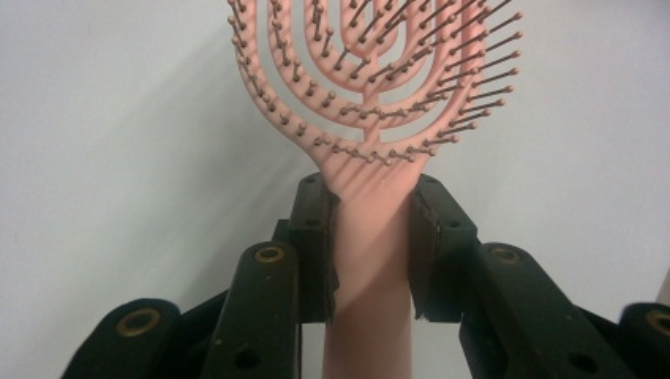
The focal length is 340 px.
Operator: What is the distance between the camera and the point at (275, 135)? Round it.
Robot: Roughly 19 centimeters from the viewpoint.
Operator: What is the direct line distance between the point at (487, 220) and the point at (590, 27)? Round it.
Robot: Straight line: 15 centimeters.
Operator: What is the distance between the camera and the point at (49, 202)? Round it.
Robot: Approximately 17 centimeters.
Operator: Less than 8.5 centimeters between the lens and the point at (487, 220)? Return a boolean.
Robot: False
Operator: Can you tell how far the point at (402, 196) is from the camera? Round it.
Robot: Looks like 9 centimeters.
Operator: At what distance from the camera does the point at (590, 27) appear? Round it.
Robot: Looks like 22 centimeters.
